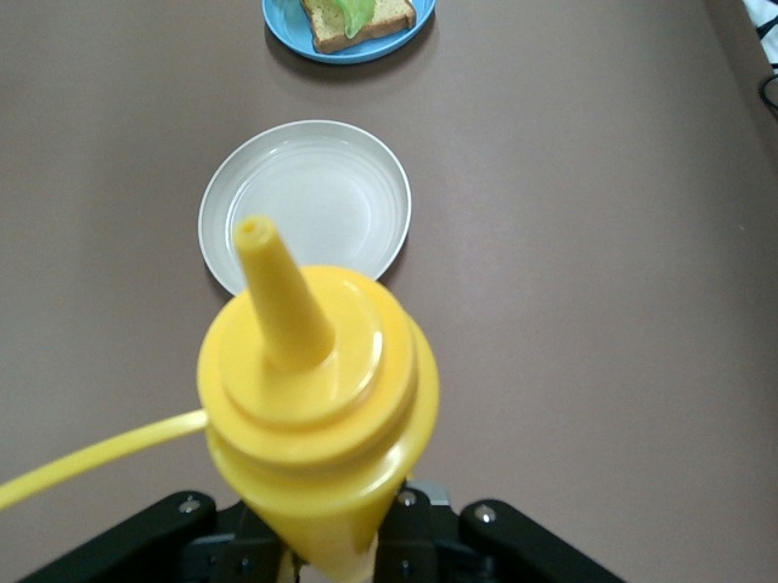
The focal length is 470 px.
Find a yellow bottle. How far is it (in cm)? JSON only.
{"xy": [317, 373], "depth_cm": 7.5}
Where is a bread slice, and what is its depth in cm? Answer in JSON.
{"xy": [333, 39], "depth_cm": 50.2}
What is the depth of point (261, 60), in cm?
52.4
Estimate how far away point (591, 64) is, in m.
0.484
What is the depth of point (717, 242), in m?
0.411
